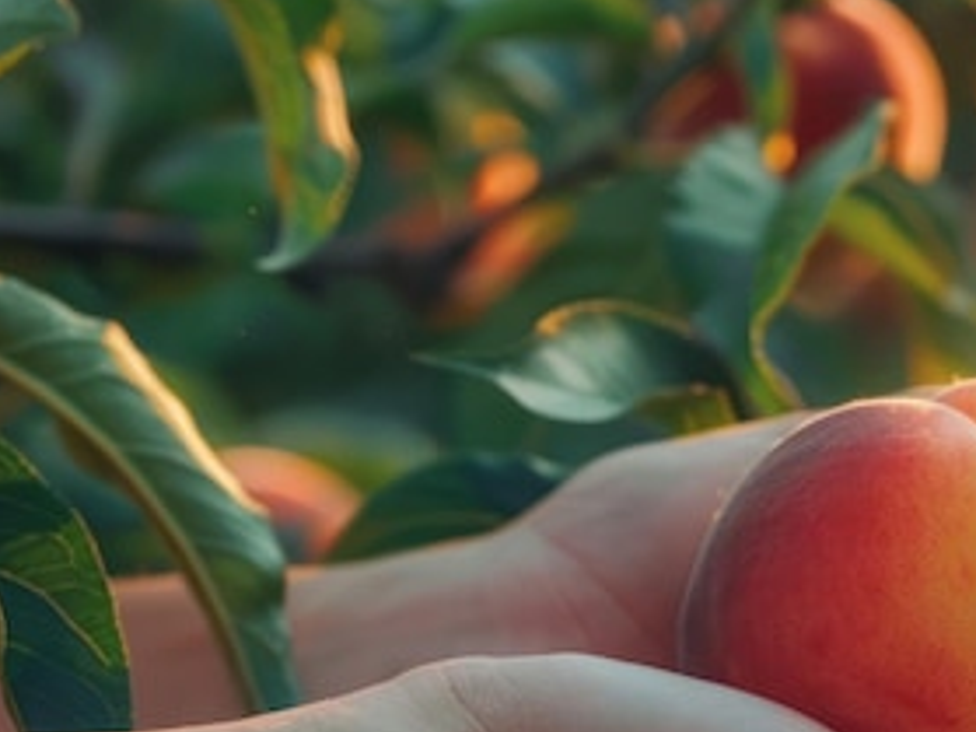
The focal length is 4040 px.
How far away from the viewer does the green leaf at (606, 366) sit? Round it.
Depth: 29 in.

